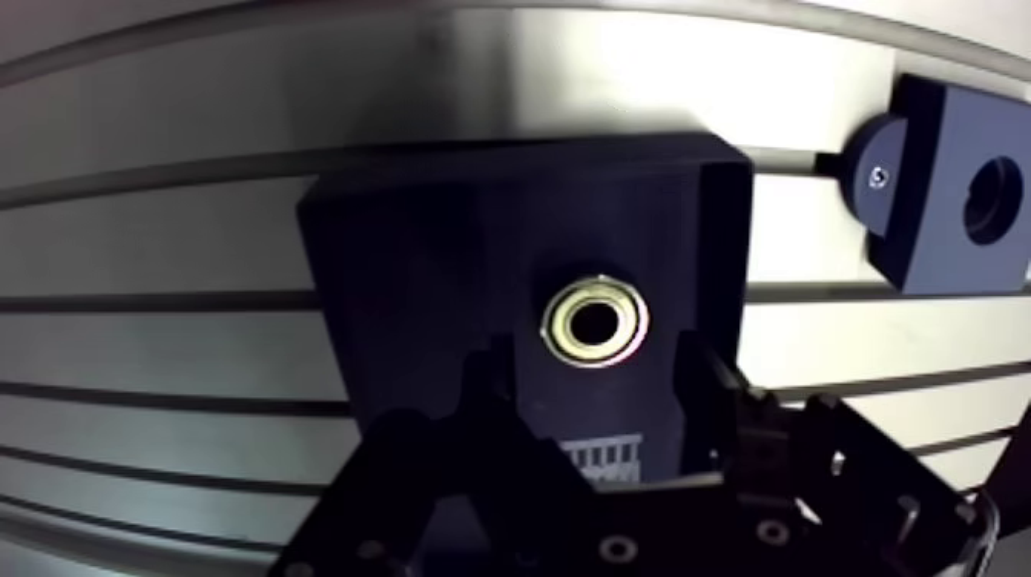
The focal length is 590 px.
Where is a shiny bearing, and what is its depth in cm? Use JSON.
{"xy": [596, 313], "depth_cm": 18.7}
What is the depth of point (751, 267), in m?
0.20
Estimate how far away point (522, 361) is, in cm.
20.4
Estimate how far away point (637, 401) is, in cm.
21.5
